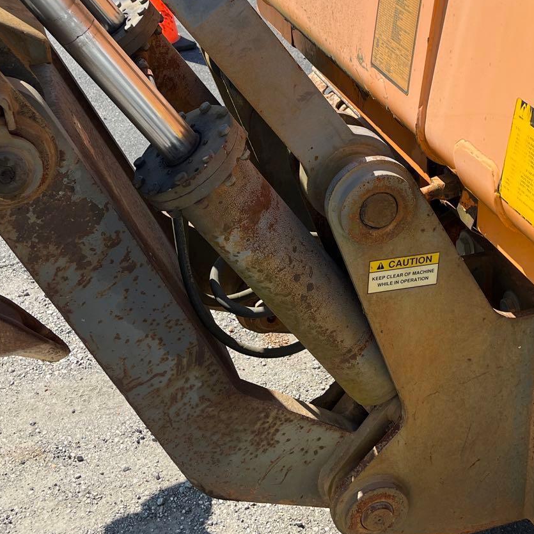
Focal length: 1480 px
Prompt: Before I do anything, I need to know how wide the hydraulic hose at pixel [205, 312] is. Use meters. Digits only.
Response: 0.02

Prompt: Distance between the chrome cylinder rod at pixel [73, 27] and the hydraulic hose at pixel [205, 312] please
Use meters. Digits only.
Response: 0.49

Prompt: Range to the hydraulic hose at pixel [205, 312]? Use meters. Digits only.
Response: 2.19

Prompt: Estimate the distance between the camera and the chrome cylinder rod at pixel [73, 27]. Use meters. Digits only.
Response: 1.98

